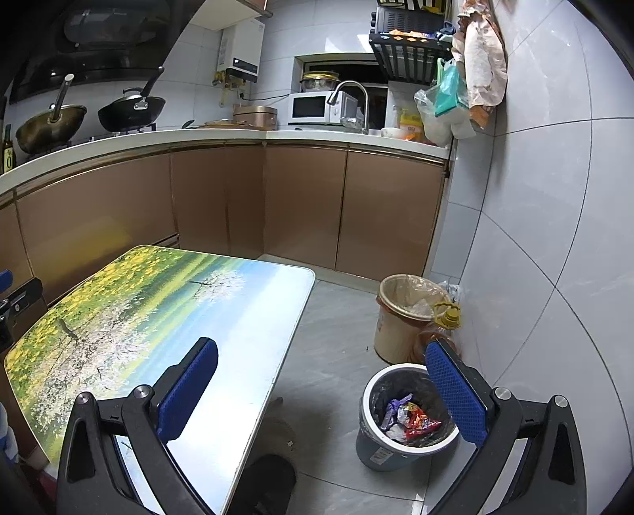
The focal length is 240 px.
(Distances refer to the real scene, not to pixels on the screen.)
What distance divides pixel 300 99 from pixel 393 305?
5.107ft

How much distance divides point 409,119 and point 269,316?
1.45 metres

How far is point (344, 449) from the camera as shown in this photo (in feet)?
1.87

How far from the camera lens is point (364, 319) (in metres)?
1.12

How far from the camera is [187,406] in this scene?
0.07 meters

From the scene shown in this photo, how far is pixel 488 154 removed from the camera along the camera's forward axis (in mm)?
663

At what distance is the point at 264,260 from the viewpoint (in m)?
1.45

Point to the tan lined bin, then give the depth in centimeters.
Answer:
(408, 317), 73.2 centimeters

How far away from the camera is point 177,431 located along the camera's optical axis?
61 millimetres

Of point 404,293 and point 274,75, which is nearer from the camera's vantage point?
point 404,293

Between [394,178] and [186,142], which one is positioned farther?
[394,178]

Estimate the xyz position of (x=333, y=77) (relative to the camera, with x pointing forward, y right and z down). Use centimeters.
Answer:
(133.2, 8.3, -136.1)

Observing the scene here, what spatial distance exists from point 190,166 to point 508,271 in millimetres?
1064

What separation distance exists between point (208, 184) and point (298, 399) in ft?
2.88

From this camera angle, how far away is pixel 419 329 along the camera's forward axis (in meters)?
0.74

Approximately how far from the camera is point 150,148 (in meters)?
0.56

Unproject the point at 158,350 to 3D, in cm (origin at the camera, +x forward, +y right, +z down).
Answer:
(29.7, -24.9, 12.2)

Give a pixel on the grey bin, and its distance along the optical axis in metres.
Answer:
(400, 432), 0.513 metres

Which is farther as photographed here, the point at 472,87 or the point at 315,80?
the point at 315,80

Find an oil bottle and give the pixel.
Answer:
(444, 329)
